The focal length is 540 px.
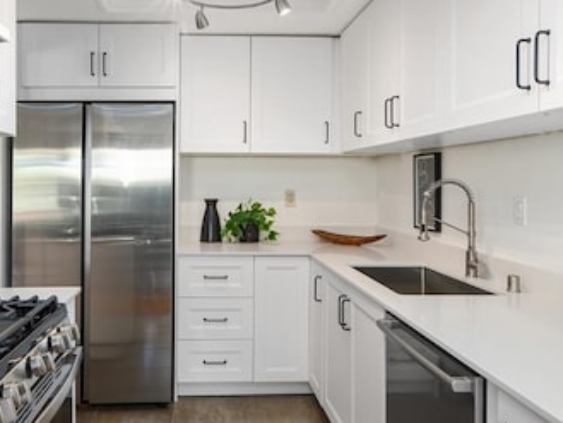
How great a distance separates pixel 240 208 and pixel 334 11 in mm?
1384

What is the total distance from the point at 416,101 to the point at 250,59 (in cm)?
141

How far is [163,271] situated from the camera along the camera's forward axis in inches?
122

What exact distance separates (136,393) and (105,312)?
1.66 ft

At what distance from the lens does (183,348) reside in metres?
3.18

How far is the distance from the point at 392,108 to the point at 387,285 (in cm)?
86

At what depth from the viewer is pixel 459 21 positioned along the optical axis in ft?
6.36

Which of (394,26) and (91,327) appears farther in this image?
(91,327)

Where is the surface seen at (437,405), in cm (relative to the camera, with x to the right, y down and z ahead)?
(40, 51, 149)

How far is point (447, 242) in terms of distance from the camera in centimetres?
282

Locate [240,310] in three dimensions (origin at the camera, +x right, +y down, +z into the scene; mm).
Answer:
(-259, 597, 3211)

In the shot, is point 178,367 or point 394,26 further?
point 178,367

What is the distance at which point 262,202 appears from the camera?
12.4 ft

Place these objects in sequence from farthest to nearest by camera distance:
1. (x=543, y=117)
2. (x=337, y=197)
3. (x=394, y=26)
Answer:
(x=337, y=197) → (x=394, y=26) → (x=543, y=117)

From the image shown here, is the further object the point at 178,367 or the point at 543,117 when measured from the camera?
the point at 178,367

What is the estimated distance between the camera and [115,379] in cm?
304

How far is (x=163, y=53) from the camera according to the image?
317cm

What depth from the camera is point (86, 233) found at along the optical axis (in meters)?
3.01

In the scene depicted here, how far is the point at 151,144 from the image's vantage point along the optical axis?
3085mm

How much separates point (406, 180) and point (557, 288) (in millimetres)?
1472

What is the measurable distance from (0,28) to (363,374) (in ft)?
5.88

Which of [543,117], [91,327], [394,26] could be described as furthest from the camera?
[91,327]

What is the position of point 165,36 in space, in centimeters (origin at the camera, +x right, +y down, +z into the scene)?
(-71, -105, 318)
